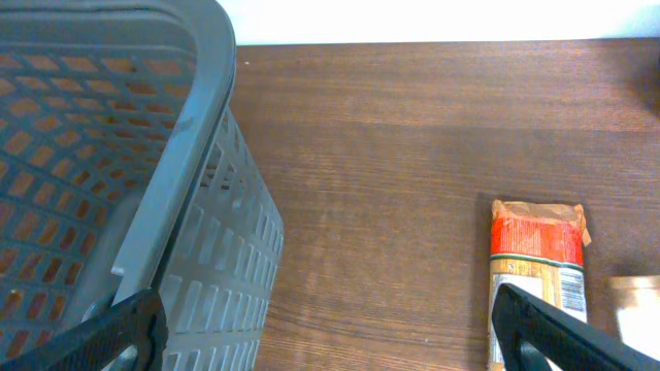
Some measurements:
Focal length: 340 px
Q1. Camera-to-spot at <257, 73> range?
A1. About 21.1 inches

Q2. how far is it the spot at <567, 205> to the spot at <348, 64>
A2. About 13.6 inches

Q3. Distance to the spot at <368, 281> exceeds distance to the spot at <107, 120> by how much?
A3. About 2.2 inches

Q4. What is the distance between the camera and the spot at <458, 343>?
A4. About 13.3 inches

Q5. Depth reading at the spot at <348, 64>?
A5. About 20.2 inches

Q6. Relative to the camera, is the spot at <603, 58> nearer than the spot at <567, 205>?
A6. No

